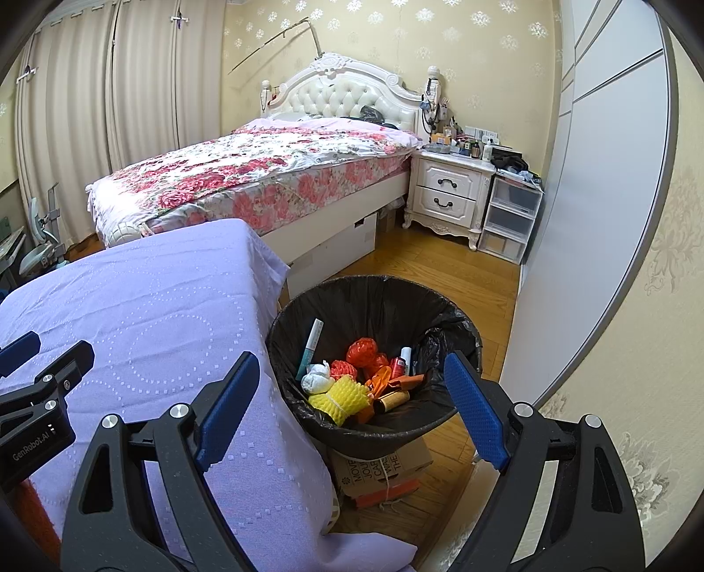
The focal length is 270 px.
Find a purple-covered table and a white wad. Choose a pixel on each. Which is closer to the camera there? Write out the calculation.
Purple-covered table: pixel (154, 308), depth ≈ 25.1 cm
White wad: pixel (317, 380), depth ≈ 33.3 cm
Compare the depths: 25.1 < 33.3
Answer: purple-covered table
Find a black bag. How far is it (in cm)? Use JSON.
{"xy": [374, 303], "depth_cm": 44.3}
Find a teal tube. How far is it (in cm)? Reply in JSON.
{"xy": [310, 347], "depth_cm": 38.5}
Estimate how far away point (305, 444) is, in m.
0.204
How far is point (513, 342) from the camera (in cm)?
93.1
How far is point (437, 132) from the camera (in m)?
1.697
